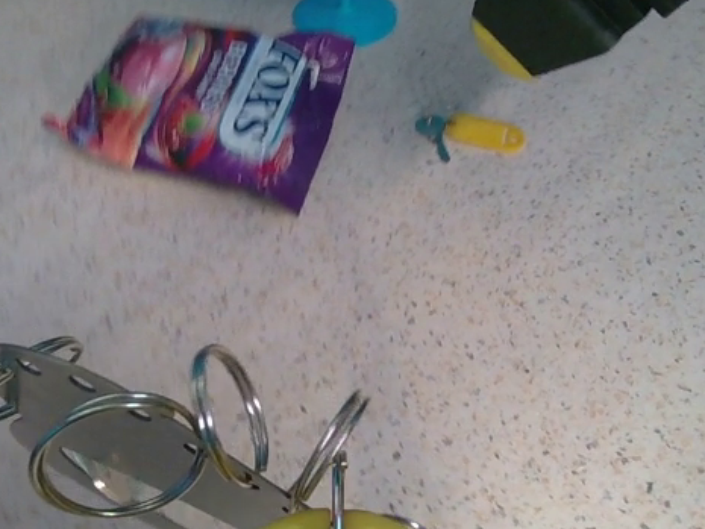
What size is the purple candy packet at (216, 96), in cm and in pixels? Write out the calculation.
Actual size ≈ 14.4 cm
Opposite edges: (103, 66), (330, 128)
Size in pixels = sqrt((330 - 103)^2 + (128 - 66)^2) = 235 px
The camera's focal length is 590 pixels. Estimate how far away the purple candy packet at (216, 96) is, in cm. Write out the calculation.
Distance from the camera = focal length * actual size / size in pixels = 590 * 14.4 / 235 = 36.2 cm
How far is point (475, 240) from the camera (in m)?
0.324
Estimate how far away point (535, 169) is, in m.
0.348
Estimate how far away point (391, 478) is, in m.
0.262
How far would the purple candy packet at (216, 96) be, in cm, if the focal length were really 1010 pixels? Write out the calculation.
Distance from the camera = focal length * actual size / size in pixels = 1010 * 14.4 / 235 = 61.9 cm
